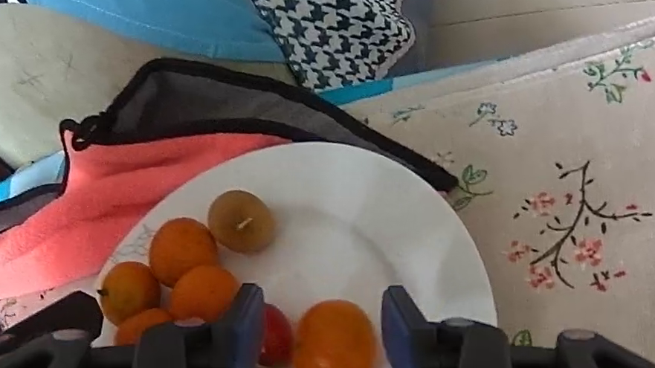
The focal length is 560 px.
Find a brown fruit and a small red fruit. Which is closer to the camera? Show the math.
Brown fruit: at (240, 219), depth ~ 23.1 cm
Small red fruit: at (277, 330), depth ~ 20.1 cm
Compare the depths: 20.1 < 23.1
Closer to the camera: small red fruit
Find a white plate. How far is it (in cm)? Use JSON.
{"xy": [360, 223], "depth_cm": 22.1}
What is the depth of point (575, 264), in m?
0.186
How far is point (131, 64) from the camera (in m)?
0.328
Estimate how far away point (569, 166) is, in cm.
21.0
